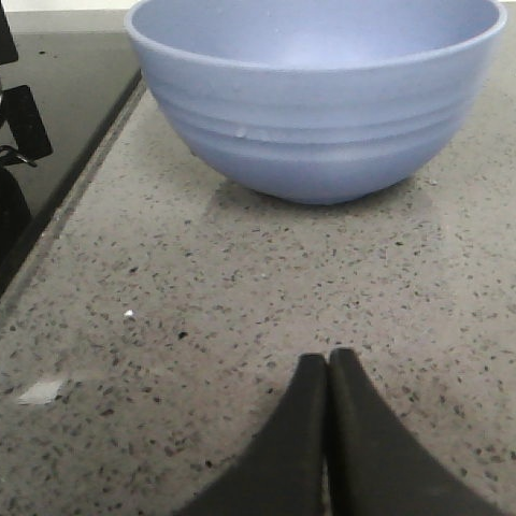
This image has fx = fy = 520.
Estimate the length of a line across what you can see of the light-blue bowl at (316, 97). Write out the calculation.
Physical size ≈ 11.5 cm
Edge pixels: (158, 102), (472, 102)
Size in the image = 472 − 158 = 314 px
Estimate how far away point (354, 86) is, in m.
0.166
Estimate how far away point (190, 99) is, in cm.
17.0
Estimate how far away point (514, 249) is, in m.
0.207
